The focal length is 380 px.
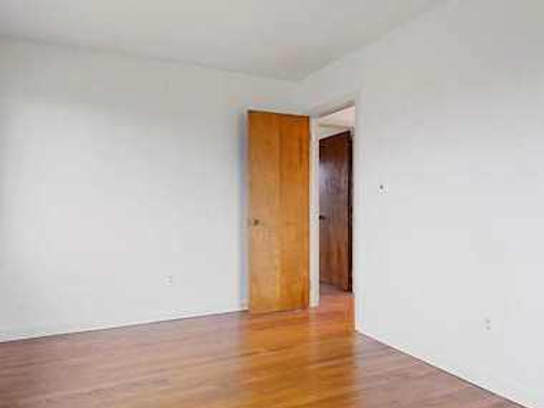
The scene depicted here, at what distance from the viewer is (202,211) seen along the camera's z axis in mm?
3895

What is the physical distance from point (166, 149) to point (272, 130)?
1.14 metres

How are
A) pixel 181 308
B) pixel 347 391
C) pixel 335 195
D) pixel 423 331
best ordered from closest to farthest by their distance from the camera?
pixel 347 391 → pixel 423 331 → pixel 181 308 → pixel 335 195

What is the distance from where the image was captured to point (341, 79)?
148 inches

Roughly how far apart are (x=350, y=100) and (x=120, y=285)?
2.77 meters

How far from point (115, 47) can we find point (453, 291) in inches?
132

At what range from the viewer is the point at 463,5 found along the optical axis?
2682mm

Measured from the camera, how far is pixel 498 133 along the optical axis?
2466mm

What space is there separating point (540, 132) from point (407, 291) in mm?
1386

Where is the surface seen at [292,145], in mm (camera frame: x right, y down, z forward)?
(196, -632, 4184)

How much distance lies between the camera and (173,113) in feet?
12.3

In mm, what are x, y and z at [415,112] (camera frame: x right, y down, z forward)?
(1047, -679, 2993)

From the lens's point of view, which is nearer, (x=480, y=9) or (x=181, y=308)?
(x=480, y=9)

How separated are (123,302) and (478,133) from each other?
3.16 m

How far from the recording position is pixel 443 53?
110 inches

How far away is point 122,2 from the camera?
2.56 metres

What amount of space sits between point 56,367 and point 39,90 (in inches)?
89.8

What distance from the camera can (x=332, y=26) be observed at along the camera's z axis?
3098 millimetres

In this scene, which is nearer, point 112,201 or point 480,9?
point 480,9

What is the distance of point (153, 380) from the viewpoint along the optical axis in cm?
236

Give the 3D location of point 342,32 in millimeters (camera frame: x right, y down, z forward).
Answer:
(550, -1393, 3207)

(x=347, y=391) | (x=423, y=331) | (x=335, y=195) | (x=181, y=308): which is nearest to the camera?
(x=347, y=391)

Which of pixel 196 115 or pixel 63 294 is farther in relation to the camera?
pixel 196 115
